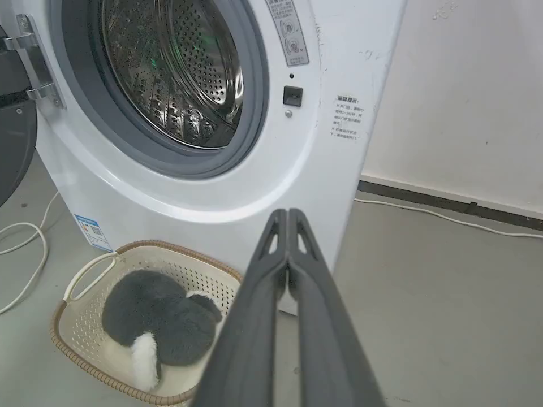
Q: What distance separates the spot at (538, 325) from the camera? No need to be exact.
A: Roughly 59 centimeters.
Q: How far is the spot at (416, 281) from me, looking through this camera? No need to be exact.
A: Roughly 69 centimeters.
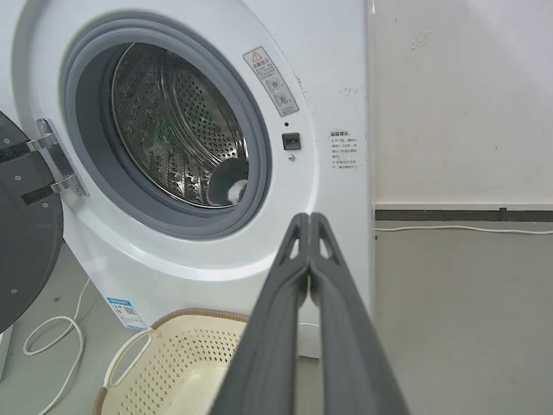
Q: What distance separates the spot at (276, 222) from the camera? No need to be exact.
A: Roughly 44 centimeters.
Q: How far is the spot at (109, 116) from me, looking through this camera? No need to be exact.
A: Roughly 52 centimeters.
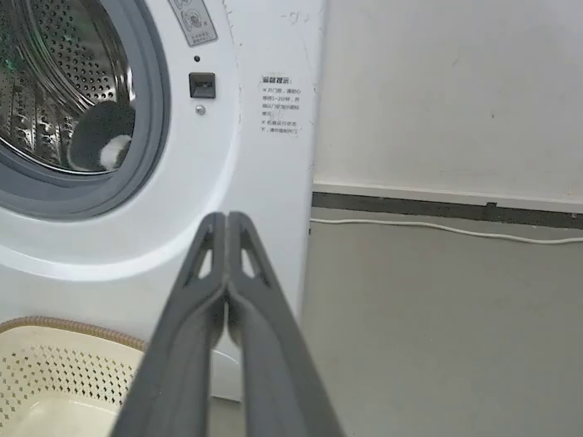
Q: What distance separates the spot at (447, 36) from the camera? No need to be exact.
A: Roughly 78 centimeters.
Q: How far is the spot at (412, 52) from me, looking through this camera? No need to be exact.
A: Roughly 80 centimeters.
